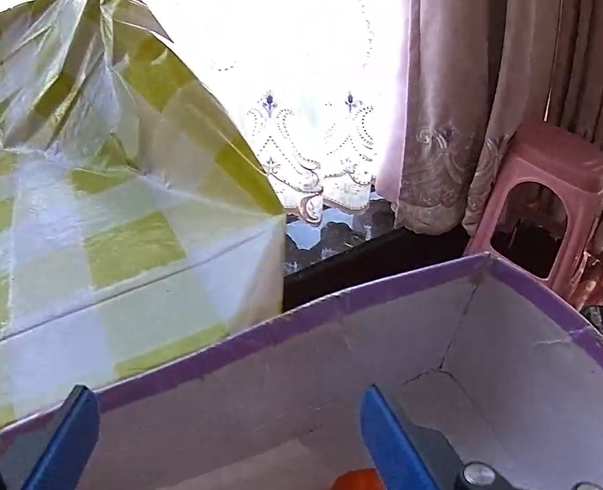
[request] Camera distance of the surface at x=331, y=320?
[reply] 0.210 metres or so.
[request] Where along the depth axis is the surface at x=220, y=34, counting from the camera?
[reply] Approximately 0.754 metres.
[request] Estimate depth: the surface at x=561, y=287.
[reply] Maybe 0.966 metres.
[request] Which has the larger depth value, the surface at x=260, y=326 or the surface at x=495, y=56?
[reply] That's the surface at x=495, y=56.
[request] How far is the surface at x=67, y=371 from where the picture was taken?
[reply] The depth is 0.172 metres.
[request] Give the depth of the surface at x=434, y=394 relative to the camera.
[reply] Approximately 0.287 metres.
